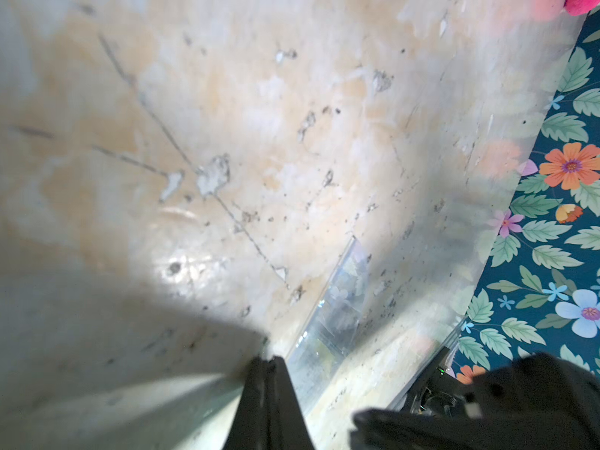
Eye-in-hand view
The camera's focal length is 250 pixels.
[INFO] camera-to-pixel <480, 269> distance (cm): 61.2
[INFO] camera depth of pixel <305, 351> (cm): 11.9
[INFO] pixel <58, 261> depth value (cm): 4.1
